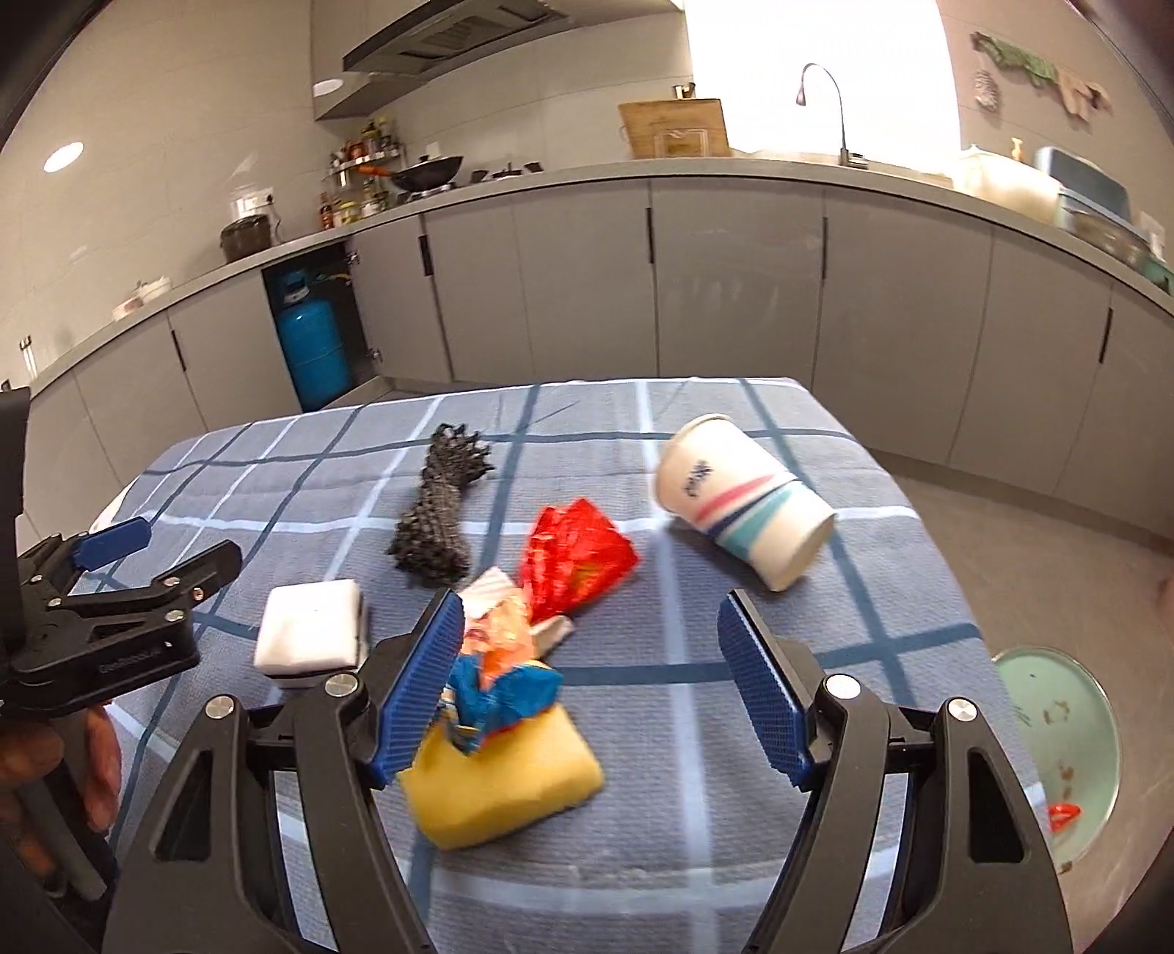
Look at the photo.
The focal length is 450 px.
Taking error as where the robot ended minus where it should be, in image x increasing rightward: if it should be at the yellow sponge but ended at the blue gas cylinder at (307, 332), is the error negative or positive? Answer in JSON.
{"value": "negative"}

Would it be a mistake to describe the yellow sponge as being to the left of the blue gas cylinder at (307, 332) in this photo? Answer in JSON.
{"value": "yes"}

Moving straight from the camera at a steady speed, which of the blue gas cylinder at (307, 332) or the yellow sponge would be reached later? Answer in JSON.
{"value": "the blue gas cylinder"}

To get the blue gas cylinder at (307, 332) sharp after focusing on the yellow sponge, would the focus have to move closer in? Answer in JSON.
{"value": "no"}

